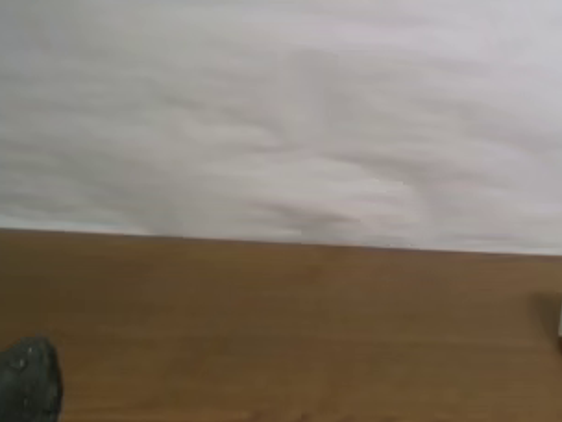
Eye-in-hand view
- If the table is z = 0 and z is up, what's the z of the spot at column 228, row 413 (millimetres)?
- Its height is 0 millimeters.
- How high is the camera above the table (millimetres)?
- The camera is at 329 millimeters.
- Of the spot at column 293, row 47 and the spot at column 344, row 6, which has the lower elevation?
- The spot at column 293, row 47 is lower.
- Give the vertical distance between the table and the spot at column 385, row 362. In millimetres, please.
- It's 0 millimeters up.
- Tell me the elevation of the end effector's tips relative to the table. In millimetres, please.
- The tips are 262 millimeters up.
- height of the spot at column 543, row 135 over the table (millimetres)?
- It's 140 millimeters up.
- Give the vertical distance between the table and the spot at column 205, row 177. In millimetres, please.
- Its height is 76 millimeters.
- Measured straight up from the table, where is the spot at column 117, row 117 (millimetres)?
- It's 142 millimeters up.
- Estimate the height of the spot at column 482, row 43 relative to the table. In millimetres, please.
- It's 235 millimeters up.
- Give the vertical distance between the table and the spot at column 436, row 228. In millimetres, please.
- It's 26 millimeters up.
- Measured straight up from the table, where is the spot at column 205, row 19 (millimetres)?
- It's 248 millimeters up.
